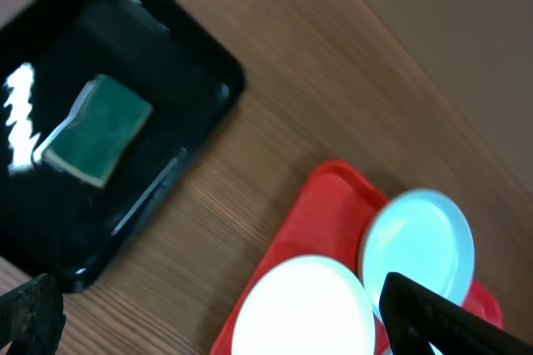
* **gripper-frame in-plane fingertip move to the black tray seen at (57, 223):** Left by 15 centimetres / down by 9 centimetres.
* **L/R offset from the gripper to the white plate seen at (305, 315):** Right by 10 centimetres.
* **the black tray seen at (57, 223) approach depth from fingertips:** 17 centimetres.
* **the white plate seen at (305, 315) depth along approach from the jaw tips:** 19 centimetres.
